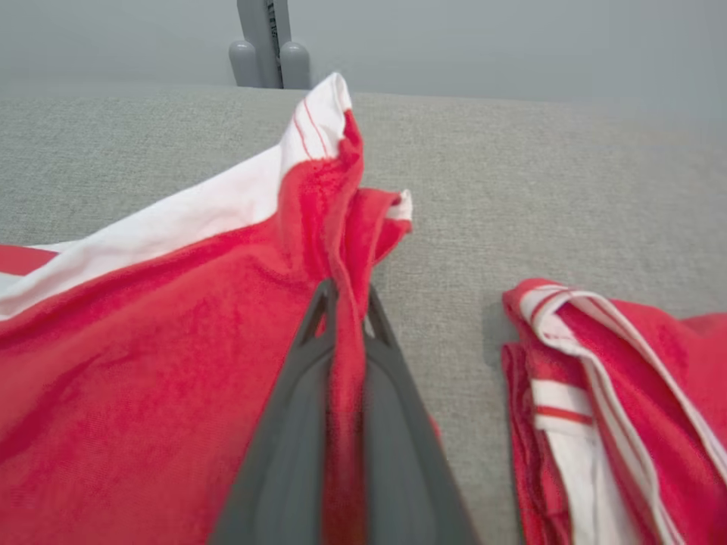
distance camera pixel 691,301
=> 18.6 centimeters
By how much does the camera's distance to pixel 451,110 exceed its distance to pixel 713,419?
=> 12.6 centimeters
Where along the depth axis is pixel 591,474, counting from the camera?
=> 12.8 centimeters
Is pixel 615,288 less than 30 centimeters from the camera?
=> yep
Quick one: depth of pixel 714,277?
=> 19.6 centimeters
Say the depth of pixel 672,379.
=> 13.0 centimeters
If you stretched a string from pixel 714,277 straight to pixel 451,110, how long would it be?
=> 18.1 centimeters
